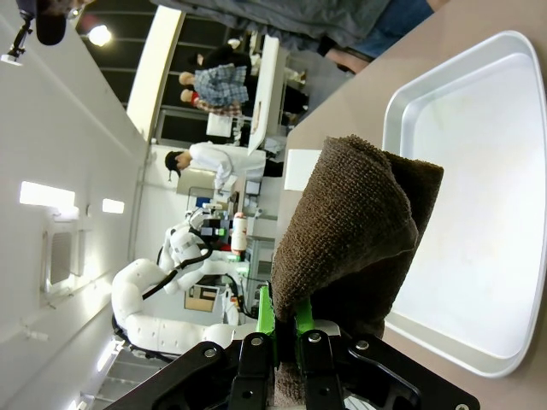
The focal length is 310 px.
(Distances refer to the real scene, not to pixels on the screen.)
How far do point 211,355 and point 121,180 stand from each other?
16.531 ft

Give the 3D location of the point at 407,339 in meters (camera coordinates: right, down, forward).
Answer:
(0.186, 0.179, 0.383)

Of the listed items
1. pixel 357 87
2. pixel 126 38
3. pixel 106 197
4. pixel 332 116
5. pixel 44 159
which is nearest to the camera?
pixel 357 87

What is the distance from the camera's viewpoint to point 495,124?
0.278m

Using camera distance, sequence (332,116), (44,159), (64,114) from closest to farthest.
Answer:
(332,116), (44,159), (64,114)

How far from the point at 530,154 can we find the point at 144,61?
6385 mm

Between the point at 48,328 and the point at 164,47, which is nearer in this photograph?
the point at 48,328

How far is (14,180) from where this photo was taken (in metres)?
1.762

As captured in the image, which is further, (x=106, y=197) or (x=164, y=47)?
(x=164, y=47)

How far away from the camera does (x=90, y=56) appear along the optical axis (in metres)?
2.651

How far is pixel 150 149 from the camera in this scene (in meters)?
5.603

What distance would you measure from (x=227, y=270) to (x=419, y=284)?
2.125 meters

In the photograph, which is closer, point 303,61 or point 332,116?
point 332,116

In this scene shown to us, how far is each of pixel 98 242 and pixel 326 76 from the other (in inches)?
137.70

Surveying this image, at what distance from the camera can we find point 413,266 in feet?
1.322

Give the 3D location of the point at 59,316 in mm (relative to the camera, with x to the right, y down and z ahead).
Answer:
(-2160, 1062, 2486)

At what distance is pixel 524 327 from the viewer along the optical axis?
20.9cm

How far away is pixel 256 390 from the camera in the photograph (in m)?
0.082

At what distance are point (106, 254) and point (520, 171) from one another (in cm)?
463.6

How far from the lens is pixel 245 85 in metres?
3.665

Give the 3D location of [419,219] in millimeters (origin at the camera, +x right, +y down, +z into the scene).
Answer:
(69, 4, 138)

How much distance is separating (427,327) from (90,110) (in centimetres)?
369.6

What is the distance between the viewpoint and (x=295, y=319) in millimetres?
119
